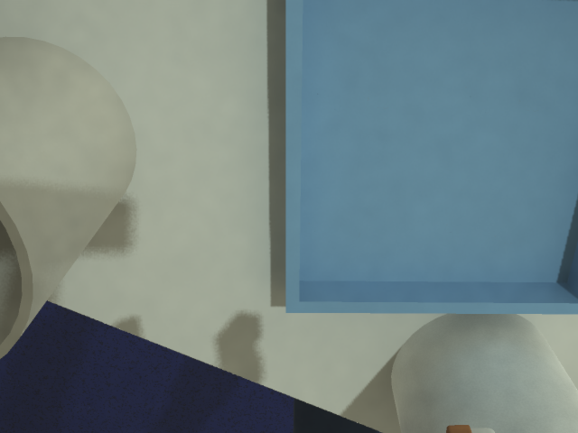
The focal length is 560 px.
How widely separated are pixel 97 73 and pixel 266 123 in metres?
0.073

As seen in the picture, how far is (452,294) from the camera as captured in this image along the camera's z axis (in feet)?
0.879

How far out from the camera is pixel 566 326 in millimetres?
293

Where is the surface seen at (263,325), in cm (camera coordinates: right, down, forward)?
(-1.3, 5.8, 29.6)

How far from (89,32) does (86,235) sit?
0.088 meters

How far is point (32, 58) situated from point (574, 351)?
0.299 m

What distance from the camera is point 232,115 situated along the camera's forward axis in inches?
9.73

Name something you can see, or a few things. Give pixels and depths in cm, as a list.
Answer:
- tray [462,150]: 24.8 cm

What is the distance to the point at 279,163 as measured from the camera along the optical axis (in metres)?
0.256

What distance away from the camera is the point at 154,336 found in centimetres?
30.0

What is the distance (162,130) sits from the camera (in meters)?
0.251

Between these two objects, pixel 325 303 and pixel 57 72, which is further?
pixel 325 303

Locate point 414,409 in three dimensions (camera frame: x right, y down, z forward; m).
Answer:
(0.060, 0.091, 0.262)

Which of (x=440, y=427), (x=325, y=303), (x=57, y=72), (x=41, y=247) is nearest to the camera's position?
(x=41, y=247)

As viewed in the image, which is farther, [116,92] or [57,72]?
[116,92]

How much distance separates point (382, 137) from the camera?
0.809 feet

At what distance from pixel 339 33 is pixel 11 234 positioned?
0.145 m

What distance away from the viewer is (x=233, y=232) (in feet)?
0.893
